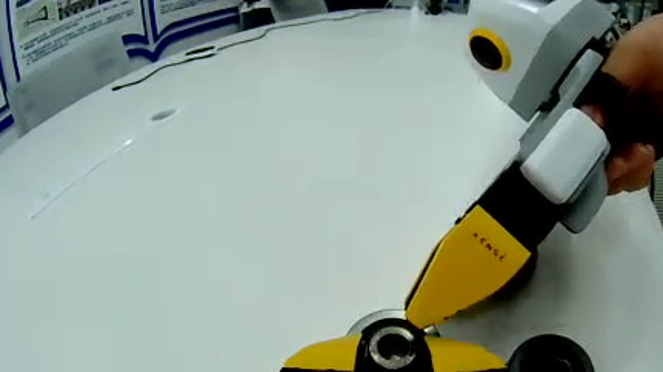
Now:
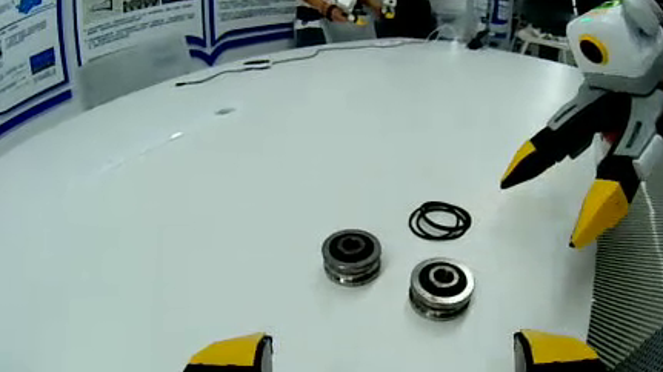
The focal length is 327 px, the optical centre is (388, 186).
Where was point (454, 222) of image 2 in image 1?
hidden
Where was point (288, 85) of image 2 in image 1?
[237, 72]
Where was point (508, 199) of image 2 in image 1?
hidden
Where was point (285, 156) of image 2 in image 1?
[243, 172]
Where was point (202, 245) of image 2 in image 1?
[149, 348]
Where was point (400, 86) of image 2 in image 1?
[370, 60]
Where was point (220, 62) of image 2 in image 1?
[163, 57]
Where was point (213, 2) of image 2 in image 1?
out of view
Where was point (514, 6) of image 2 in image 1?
out of view
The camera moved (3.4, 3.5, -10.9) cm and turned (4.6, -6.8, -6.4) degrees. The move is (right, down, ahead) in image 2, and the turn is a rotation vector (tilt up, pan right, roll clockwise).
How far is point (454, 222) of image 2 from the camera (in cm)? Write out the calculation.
Match in image 1: hidden, so can't triangulate
Depth ≈ 28.7 cm
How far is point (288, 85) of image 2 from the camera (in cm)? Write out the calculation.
Match in image 1: (237, 72)
Lens distortion: too large to triangulate
Depth ≈ 71.3 cm
